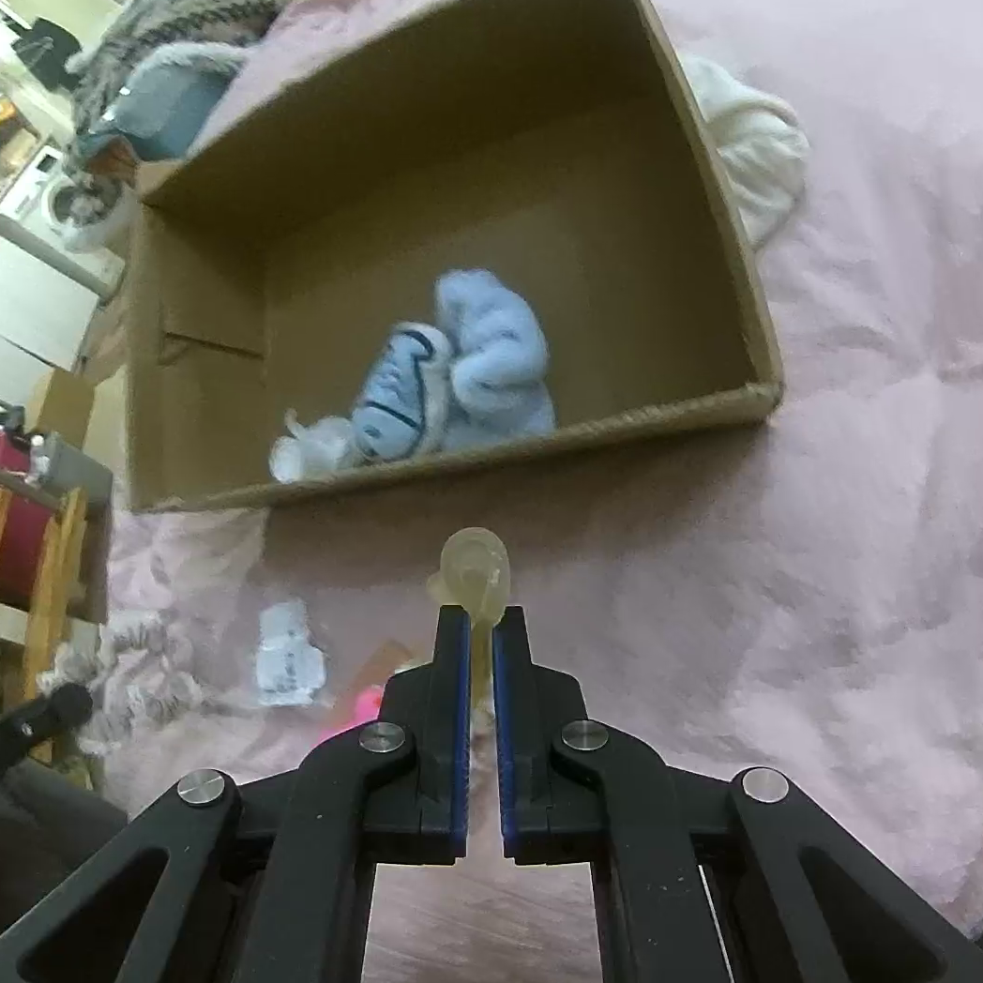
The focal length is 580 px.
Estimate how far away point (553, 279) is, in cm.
26.2
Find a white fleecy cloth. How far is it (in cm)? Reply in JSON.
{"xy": [951, 597], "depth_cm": 14.3}
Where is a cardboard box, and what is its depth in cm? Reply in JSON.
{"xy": [519, 130], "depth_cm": 26.9}
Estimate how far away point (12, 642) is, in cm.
120.7
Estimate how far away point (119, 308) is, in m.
2.25
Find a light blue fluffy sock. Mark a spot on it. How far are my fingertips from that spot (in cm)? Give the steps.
Where the fingertips would meet: at (485, 638), depth ≈ 12.9 cm
Light blue fluffy sock: at (497, 338), depth ≈ 22.1 cm
Ahead = object depth − fingertip depth = 22.1 − 12.9 = 9.2 cm
Right of the fingertips ≈ 0.6 cm
Down from the fingertips ≈ -9.2 cm
Distance = √(ahead² + right² + down²) = √(9.2² + 0.6² + (-9.2)²) = 13.0 cm
